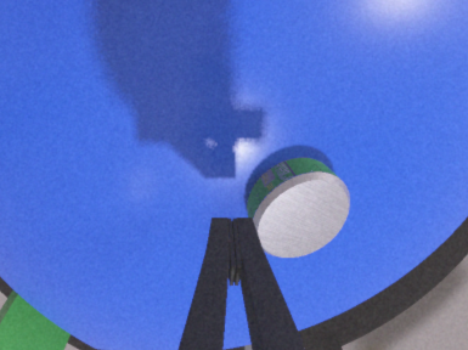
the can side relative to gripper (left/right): right
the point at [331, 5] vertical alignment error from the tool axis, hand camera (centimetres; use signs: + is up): 15
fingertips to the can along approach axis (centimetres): 2
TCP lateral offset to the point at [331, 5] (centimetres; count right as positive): 8
